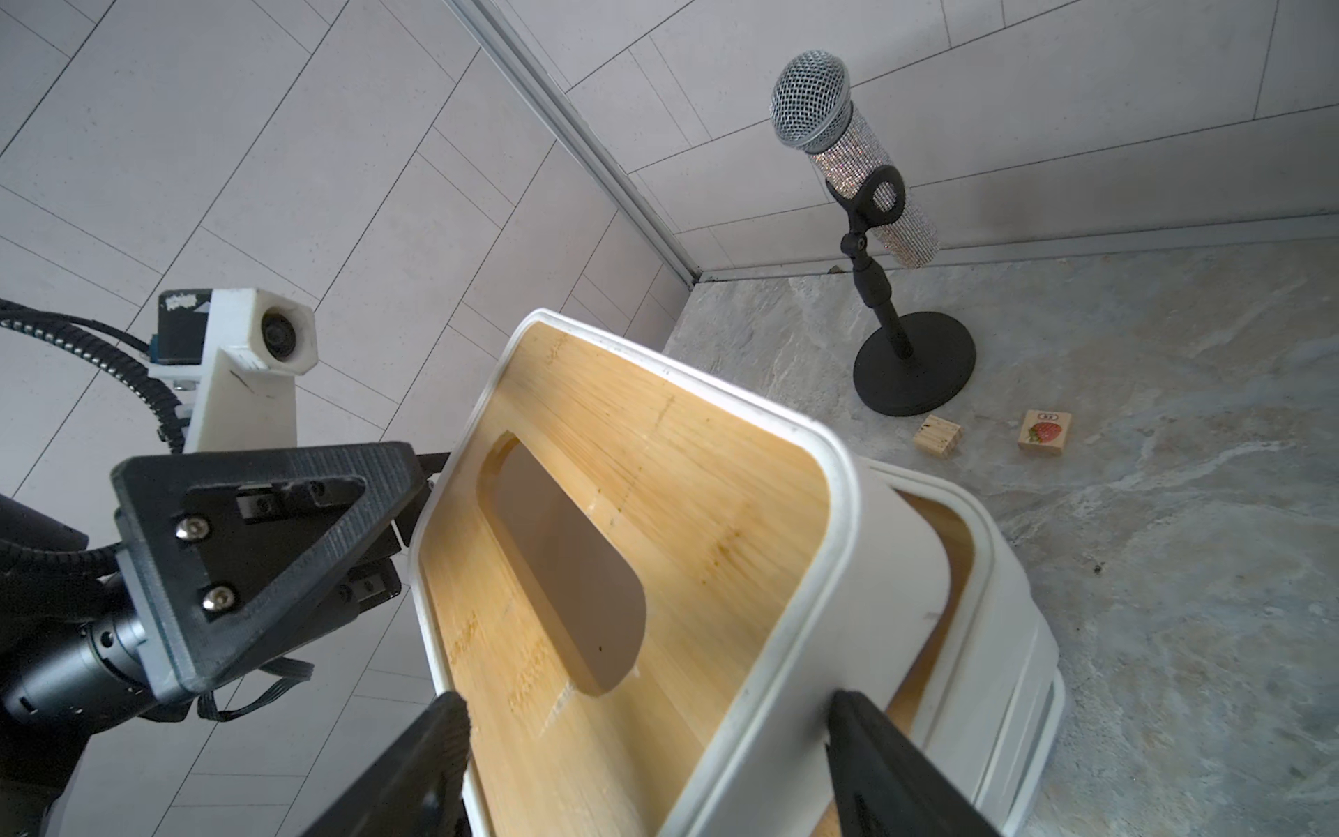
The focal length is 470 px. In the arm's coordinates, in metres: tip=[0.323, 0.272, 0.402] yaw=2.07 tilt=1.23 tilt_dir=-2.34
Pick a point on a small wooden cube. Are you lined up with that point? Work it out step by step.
Small wooden cube: pixel (1043, 434)
Spot straight below the gripper: (670, 716)
Offset right in the image ≈ 0.126 m
Offset up in the image ≈ 0.232 m
Image right, in the arm's axes = (cos(yaw), sin(yaw)) = (cos(2.07), sin(2.07)) = (-0.479, 0.878)
Image up, in the arm's axes = (-sin(yaw), cos(yaw)) = (-0.878, -0.479)
Move = offset right × image right + offset up × image up = 0.126 × (-0.479, 0.878) + 0.232 × (-0.878, -0.479) = (-0.264, -0.001) m
Goal = tip + move = (0.323, 0.272) + (-0.264, -0.001) = (0.059, 0.271) m
Distance to move = √((-0.264)² + (-0.001)²) = 0.264 m
Lined up (within 0.02 m)? 0.264 ≥ 0.02, so no
